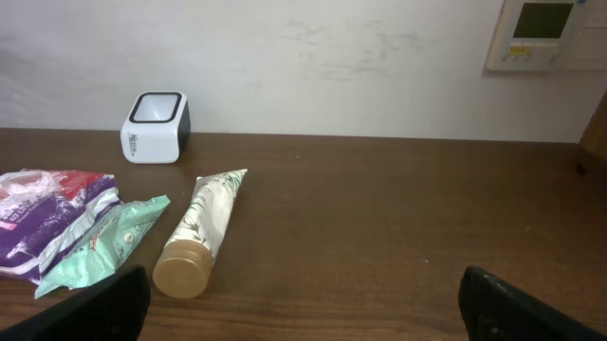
- Taking the gripper as zero, is the tube's sideways error toward the camera's right or left?
- Left
- Suppose a robot must pull the tube, not push it, so it lines up with the image centre. Which side of the tube should the gripper hold, left or right?
- Right
